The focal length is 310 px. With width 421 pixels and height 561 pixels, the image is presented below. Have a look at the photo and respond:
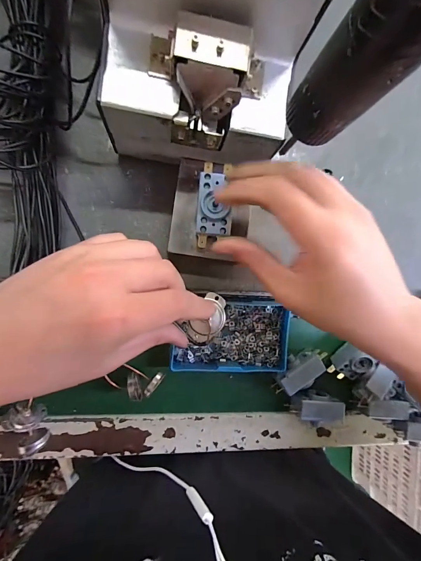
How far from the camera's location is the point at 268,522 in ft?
0.808

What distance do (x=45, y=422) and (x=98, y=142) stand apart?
10.22 inches

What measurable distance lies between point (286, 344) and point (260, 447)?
11.6cm

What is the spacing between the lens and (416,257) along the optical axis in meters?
0.312

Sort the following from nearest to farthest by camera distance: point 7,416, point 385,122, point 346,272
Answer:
point 346,272 → point 7,416 → point 385,122

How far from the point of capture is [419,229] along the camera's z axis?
1.034ft

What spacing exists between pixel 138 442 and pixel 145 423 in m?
0.020

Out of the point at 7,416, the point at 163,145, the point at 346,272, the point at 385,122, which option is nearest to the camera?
the point at 346,272

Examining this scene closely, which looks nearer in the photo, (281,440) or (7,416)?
(7,416)

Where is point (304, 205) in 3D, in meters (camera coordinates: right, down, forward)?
(0.051, -0.041, 0.167)

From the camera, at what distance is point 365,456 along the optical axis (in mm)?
1036

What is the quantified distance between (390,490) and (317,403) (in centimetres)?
89.5

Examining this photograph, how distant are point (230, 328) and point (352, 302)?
0.156m

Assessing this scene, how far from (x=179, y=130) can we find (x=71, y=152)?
113 millimetres

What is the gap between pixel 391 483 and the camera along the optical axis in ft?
2.976

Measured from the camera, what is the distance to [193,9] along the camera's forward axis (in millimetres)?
185

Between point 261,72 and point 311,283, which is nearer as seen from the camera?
point 311,283

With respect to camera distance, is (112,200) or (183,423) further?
(183,423)

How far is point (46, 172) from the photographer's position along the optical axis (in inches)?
9.71

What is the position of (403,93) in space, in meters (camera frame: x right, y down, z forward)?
(0.197, -0.190, 0.311)

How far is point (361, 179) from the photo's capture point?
307 millimetres

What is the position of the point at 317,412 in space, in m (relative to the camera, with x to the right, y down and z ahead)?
(0.107, 0.132, 0.305)

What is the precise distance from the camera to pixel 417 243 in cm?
31.4
